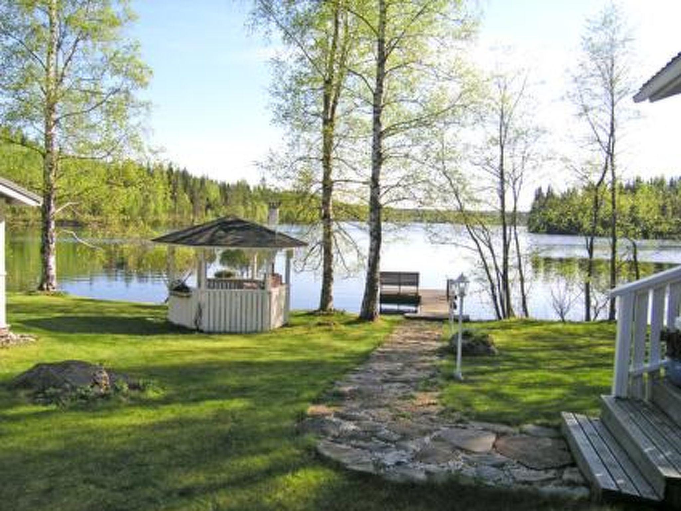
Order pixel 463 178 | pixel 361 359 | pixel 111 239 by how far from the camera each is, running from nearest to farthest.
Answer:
pixel 361 359 < pixel 463 178 < pixel 111 239

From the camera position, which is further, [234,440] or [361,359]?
[361,359]

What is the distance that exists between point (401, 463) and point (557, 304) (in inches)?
815

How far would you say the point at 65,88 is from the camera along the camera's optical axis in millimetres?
18297

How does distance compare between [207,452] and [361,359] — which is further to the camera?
[361,359]

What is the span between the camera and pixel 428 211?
54.6 ft

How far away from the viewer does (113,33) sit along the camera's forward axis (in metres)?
19.0

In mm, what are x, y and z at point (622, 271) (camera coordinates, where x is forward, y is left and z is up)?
(21703, -9649, -540)

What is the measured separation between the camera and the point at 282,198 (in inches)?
669

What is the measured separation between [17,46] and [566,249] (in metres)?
34.8

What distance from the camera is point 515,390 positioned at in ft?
26.2

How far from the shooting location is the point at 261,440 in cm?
579

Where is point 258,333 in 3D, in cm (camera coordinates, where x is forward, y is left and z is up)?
(1374, 177, -170)

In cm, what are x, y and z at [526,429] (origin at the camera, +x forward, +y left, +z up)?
(615, -180, -169)

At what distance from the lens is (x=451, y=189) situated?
17.4 m

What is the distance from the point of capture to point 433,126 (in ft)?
47.5

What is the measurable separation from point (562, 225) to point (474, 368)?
45.4 ft

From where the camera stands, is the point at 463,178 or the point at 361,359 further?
the point at 463,178

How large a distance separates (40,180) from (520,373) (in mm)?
15647

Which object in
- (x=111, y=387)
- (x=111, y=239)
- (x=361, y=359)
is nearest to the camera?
(x=111, y=387)

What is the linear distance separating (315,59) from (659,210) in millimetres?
13771

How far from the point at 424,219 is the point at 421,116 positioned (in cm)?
357

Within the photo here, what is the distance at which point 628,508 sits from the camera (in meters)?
4.23
